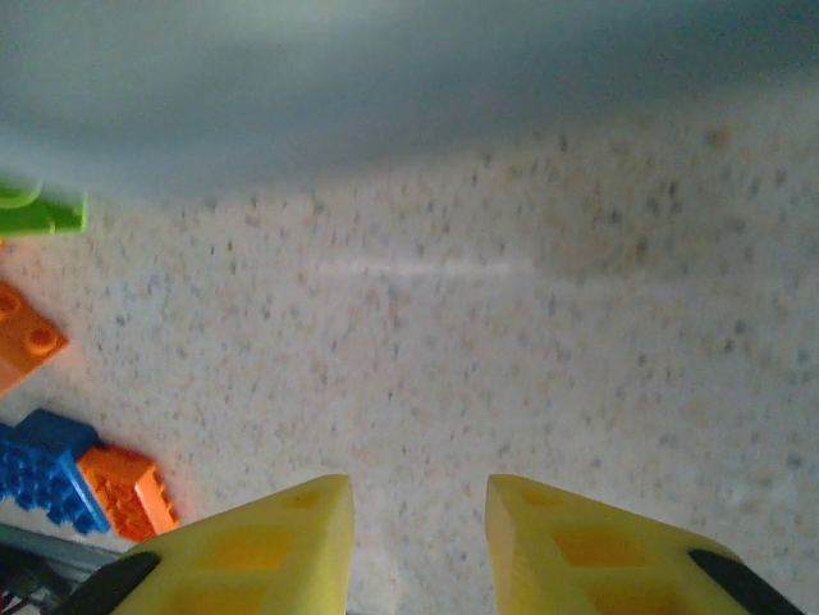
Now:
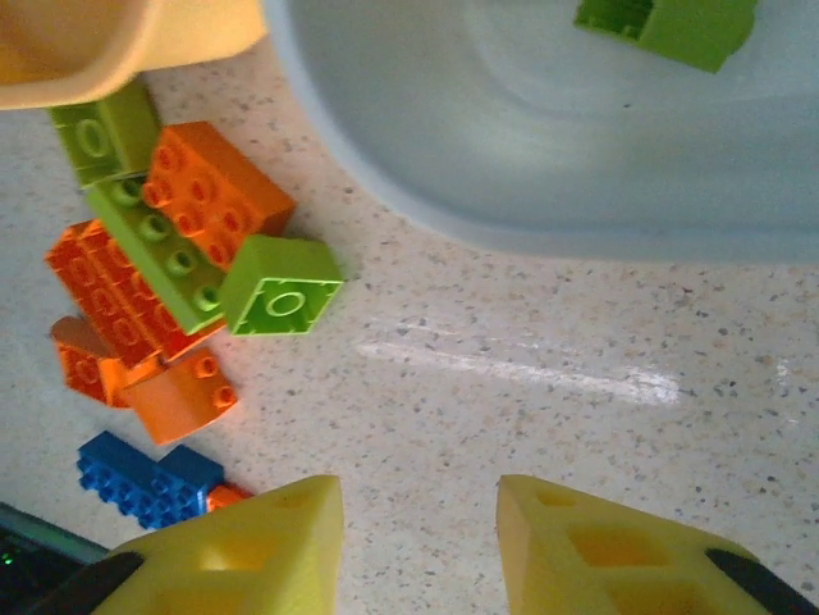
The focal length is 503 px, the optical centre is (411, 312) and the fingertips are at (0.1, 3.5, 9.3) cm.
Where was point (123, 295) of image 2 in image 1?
out of view
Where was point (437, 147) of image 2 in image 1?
out of view
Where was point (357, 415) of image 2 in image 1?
[203, 335]
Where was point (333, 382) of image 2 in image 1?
[159, 297]
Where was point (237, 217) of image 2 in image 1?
out of view
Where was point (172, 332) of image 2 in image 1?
out of view
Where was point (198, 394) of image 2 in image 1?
[3, 339]
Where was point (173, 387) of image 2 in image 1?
out of view
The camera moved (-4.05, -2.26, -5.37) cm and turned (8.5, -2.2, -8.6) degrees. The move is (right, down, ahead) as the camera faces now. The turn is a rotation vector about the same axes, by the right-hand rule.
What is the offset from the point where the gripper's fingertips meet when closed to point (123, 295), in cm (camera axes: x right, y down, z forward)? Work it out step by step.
In image 1: out of view, so can't triangulate
Depth by eye ≈ 21.2 cm
Right of the camera ≈ -12.3 cm
Down from the camera ≈ -0.7 cm
Offset = (right, down, depth) - fingertips = (-12.3, -0.7, 21.2) - (0.1, 3.5, 9.3) = (-12.4, -4.2, 11.9) cm
Would the fingertips close on that exact spot? no
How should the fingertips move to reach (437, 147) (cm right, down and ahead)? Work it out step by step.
In image 1: out of view, so can't triangulate
Depth by eye ≈ 12.2 cm
Right of the camera = (x - centre x) · depth / focal length = (437 - 411) · 12.2 / 503 = 0.6 cm
Down from the camera = (y - centre y) · depth / focal length = (147 - 312) · 12.2 / 503 = -4.0 cm
Offset = (right, down, depth) - fingertips = (0.6, -4.0, 12.2) - (0.1, 3.5, 9.3) = (0.5, -7.5, 2.9) cm
Would the fingertips close on that exact spot? no
